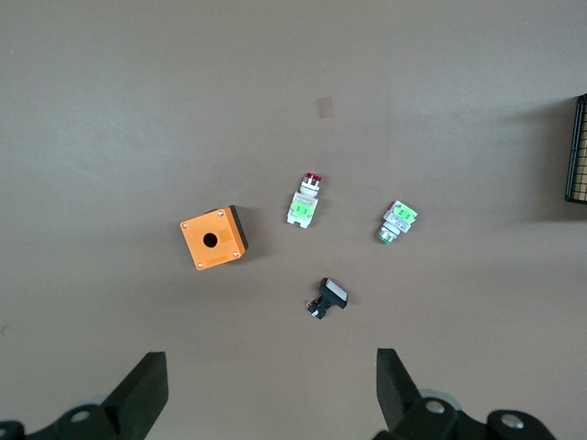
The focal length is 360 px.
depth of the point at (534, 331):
22.8 inches
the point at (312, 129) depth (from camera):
21.6 inches
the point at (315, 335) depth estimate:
23.7 inches
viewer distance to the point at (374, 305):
23.1 inches
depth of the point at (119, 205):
23.0 inches
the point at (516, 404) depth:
23.6 inches
